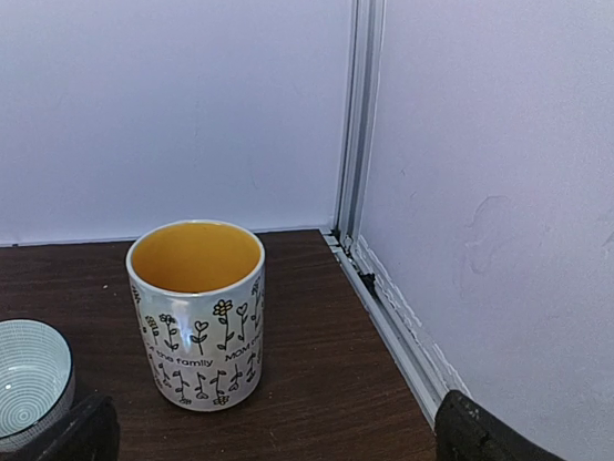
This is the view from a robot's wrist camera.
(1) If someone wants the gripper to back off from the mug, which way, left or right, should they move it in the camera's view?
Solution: right
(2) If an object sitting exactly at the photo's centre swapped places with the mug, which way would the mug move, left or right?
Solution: right
